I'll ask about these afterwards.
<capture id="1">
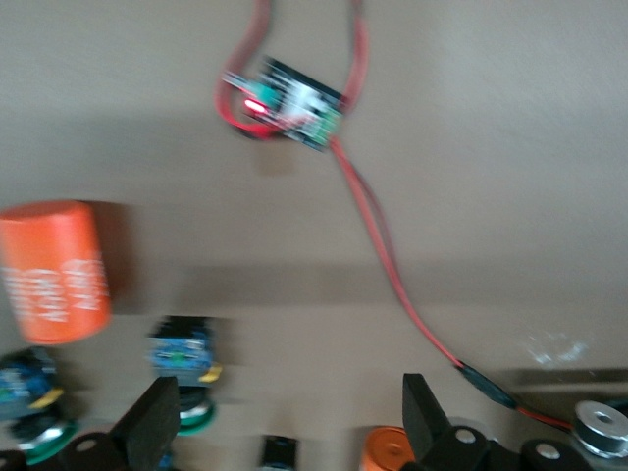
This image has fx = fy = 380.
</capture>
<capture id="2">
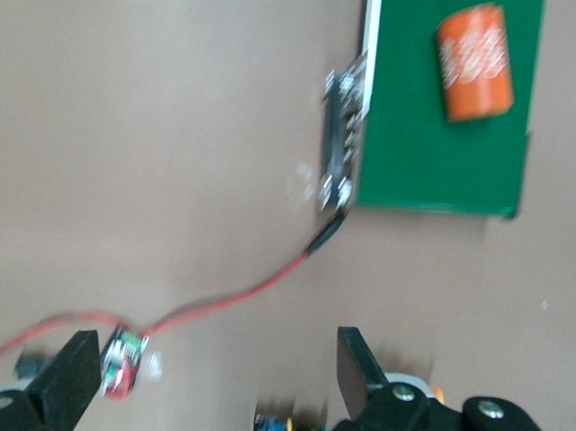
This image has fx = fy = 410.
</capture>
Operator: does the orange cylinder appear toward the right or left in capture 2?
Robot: right
